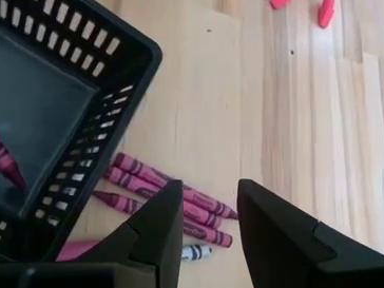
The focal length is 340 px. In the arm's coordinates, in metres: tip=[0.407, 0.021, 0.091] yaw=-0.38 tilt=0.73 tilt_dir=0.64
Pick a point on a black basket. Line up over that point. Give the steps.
Black basket: pixel (110, 51)
Where the gripper would land: (130, 202)
Offset right in the image ≈ -0.022 m
Offset up in the image ≈ 0.076 m
Image right, in the arm's axes = (cos(yaw), sin(yaw)) = (cos(-0.38), sin(-0.38)) = (0.929, -0.371)
Image up, in the arm's axes = (-sin(yaw), cos(yaw)) = (0.371, 0.929)
Move = offset right × image right + offset up × image up = -0.022 × (0.929, -0.371) + 0.076 × (0.371, 0.929) = (0.008, 0.079) m
Target = tip + move = (0.407, 0.021) + (0.008, 0.079) = (0.415, 0.100) m
Length of the move = √(0.008² + 0.079²) = 0.079 m
Already lined up (within 0.02 m)? 0.079 ≥ 0.02, so no
